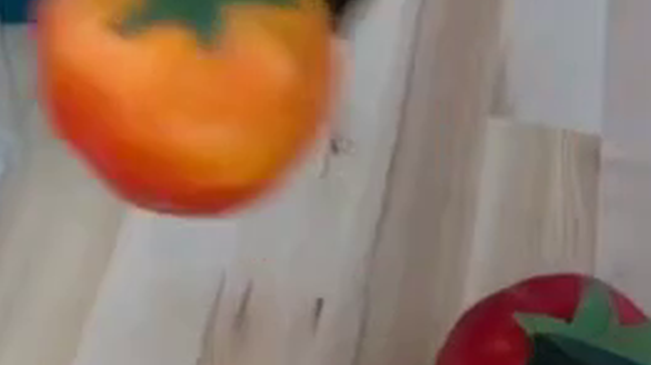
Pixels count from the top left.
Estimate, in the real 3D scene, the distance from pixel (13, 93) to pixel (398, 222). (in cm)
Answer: Around 17.7cm.
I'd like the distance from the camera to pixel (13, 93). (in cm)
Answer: Around 34.5cm.
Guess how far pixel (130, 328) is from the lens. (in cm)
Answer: That's 28.5cm.
